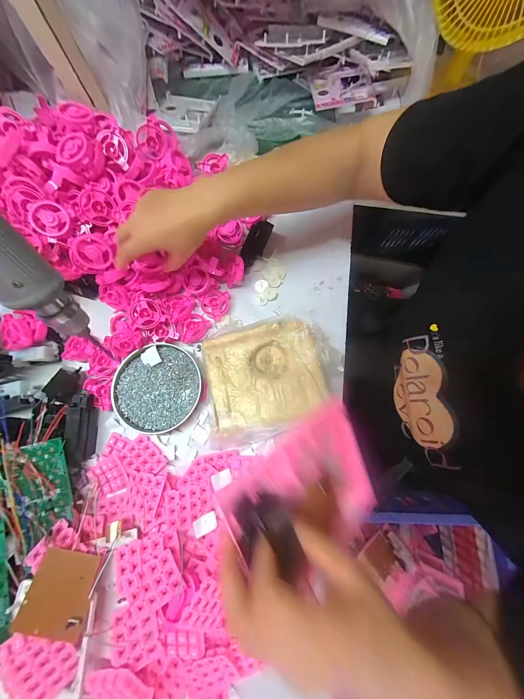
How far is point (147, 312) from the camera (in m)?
0.367
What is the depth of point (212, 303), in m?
0.396
